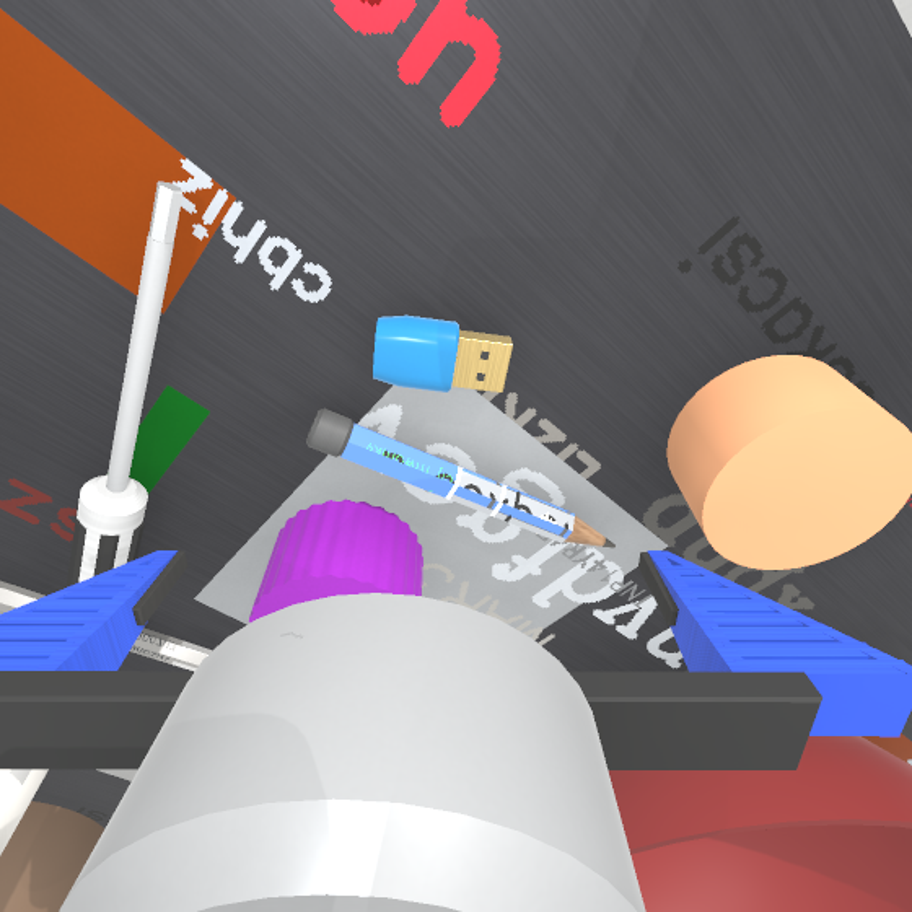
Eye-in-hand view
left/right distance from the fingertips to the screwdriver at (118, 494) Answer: To line the gripper up with the screwdriver at (118, 494), it needs to move 7.4 centimeters to the left.
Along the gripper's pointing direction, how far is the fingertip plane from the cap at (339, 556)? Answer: Along where the gripper points, the separation between its tips and the cap at (339, 556) is 0.6 centimeters.
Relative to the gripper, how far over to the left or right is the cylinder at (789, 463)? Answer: With respect to the gripper tips, the lateral displacement of the cylinder at (789, 463) is 8.1 centimeters to the right.
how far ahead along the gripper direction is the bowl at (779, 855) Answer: Counting only the direction the gripper points, the bowl at (779, 855) is ahead of the jaw tips by 4.1 centimeters.
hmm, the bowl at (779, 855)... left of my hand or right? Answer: Horizontally, the bowl at (779, 855) is offset from the gripper to the right.
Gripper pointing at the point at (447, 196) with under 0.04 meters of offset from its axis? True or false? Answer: false
